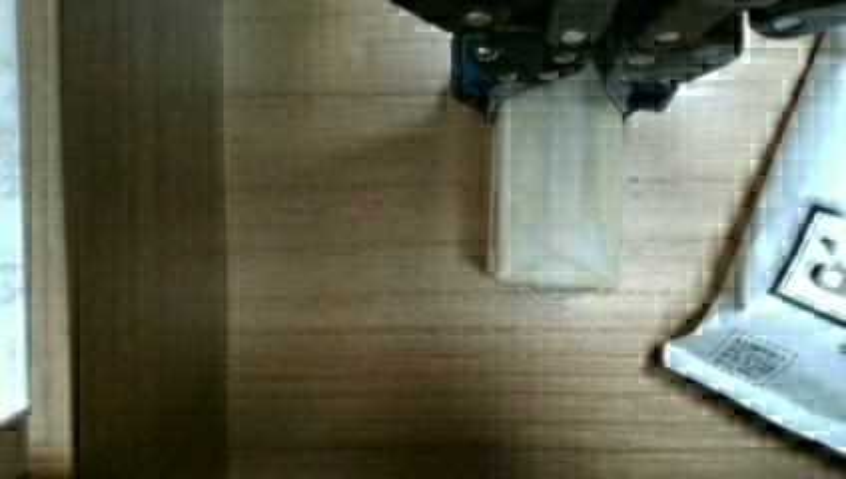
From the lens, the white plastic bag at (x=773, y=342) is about 17.0 cm away.
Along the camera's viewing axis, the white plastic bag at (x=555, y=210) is 14.7 cm out.
